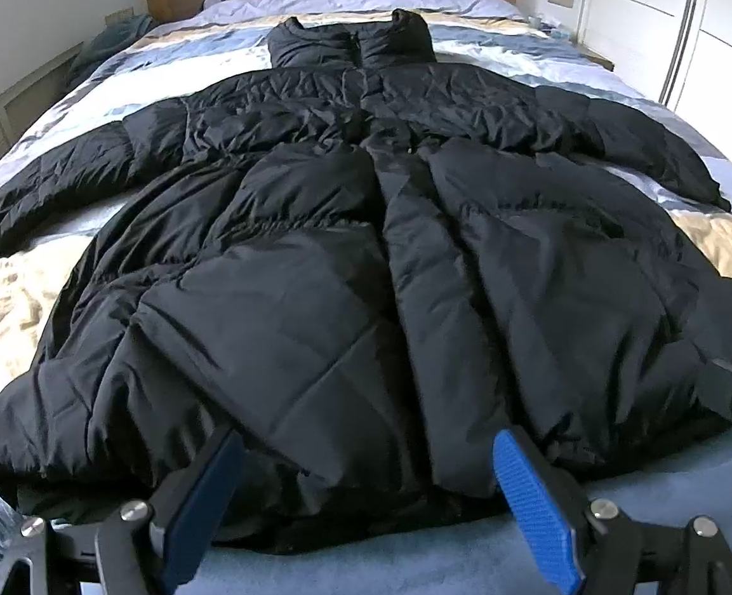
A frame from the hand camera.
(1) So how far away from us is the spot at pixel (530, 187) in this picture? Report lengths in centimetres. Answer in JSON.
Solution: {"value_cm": 27.3}
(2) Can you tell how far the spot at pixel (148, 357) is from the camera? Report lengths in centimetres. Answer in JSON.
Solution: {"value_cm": 16.1}
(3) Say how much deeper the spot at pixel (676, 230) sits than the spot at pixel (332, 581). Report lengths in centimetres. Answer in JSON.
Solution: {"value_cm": 15.1}
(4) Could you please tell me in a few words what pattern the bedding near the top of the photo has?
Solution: Wide, multicoloured stripes
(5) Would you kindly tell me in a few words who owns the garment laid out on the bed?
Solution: Sorry, the photo can't show that.
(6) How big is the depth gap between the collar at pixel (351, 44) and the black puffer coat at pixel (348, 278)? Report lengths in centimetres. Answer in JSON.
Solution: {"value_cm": 38.8}
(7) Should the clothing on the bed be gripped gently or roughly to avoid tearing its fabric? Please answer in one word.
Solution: Gently
